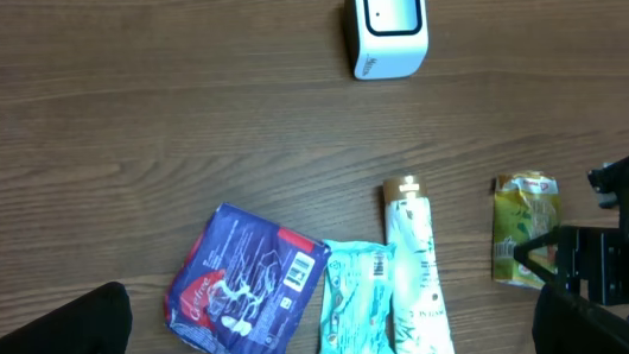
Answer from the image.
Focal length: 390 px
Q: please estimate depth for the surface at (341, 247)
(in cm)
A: About 41.7 cm.
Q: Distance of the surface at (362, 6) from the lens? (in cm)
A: About 44.3 cm.
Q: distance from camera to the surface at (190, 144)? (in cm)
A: About 44.3 cm.
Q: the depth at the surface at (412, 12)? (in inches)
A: About 17.9 in.
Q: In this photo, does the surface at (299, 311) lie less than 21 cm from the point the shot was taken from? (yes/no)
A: No.
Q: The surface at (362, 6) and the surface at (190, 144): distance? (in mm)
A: About 255 mm.
